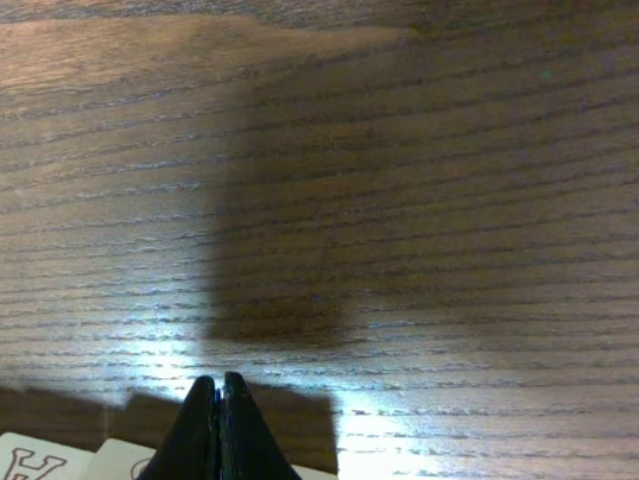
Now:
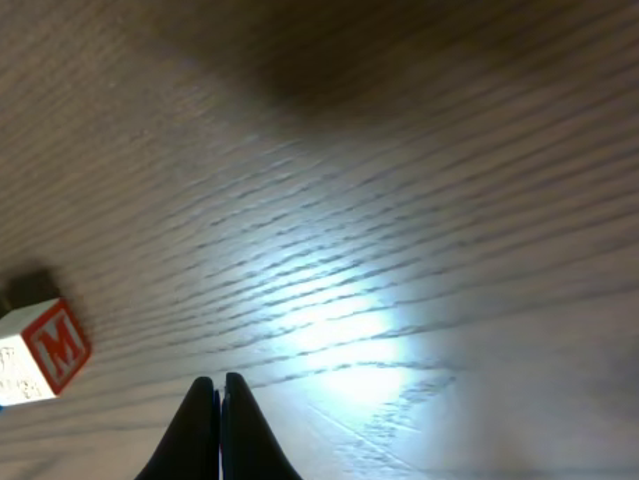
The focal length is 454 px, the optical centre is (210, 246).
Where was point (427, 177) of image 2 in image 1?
out of view
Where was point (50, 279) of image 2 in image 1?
[326, 446]
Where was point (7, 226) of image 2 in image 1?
[295, 338]
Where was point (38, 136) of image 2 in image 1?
[454, 225]
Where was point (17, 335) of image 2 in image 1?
out of view
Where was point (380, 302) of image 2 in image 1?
out of view
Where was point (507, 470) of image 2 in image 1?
out of view
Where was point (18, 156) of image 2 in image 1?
[392, 242]
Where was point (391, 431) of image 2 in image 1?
out of view
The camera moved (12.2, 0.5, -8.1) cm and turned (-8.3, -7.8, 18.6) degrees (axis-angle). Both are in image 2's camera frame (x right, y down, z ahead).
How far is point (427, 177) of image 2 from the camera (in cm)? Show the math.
Same point in image 1: out of view, so can't triangulate
Depth by eye ≈ 13.7 cm
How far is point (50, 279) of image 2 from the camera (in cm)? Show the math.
Same point in image 1: (326, 446)
Lens distortion: small
With the camera's turn undone = (326, 446) rotated by (8.3, 7.8, -18.6) degrees = (436, 324)
Disparity in x = 436 - 50 = 386 px
Pixels from centre = 436 - 210 = 226 px
Depth = (focal length · move right - pixels from centre · move ahead) / disparity = (454 · 12.2 - 226 · (-8.1)) / 386 = (5538.8 - (-1830.6)) / 386 = 7369.4 / 386 = 19.1 cm
